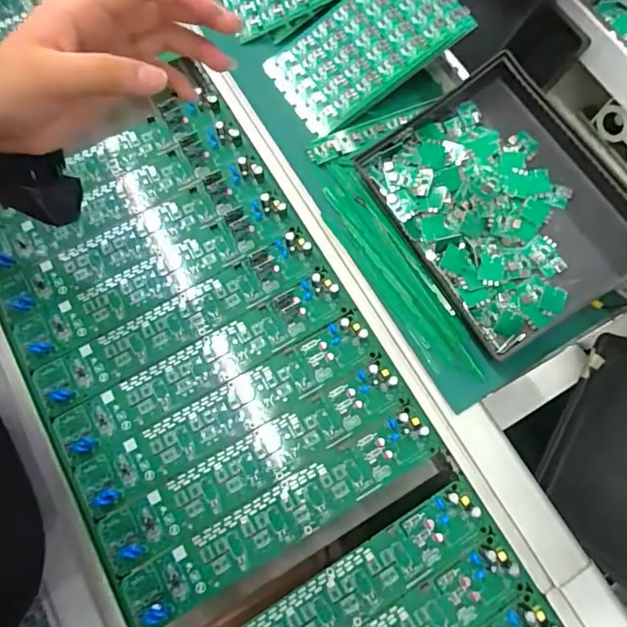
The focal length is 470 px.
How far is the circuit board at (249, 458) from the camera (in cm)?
40.3
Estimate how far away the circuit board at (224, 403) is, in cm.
41.4
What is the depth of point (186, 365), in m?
0.418
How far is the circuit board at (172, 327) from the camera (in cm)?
43.8
